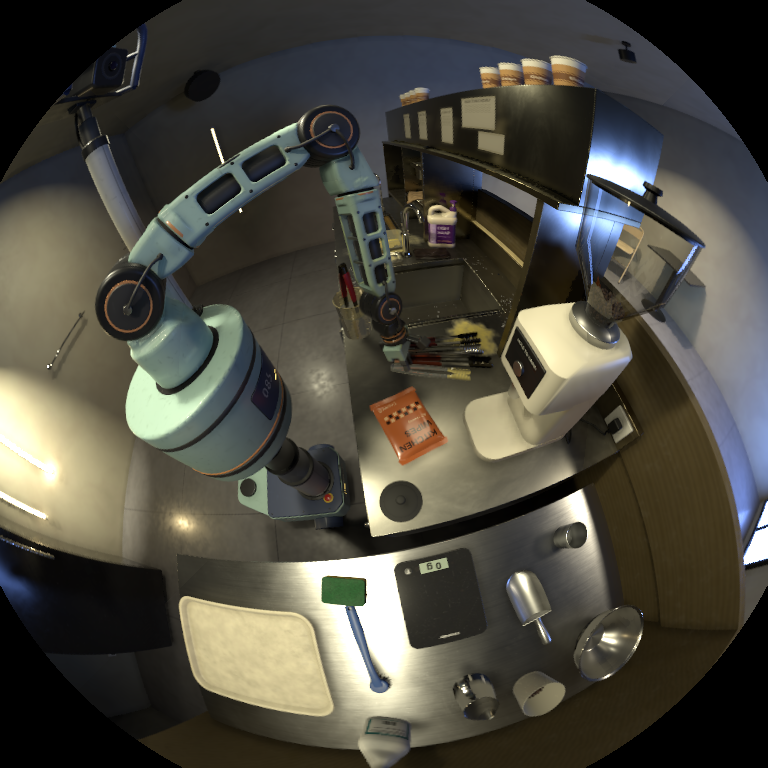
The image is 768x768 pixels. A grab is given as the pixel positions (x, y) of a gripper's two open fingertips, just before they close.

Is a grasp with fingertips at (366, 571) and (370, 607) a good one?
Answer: No

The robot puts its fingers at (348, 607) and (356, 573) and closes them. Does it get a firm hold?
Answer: Yes

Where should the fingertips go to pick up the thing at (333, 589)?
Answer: [[342, 571], [344, 607]]

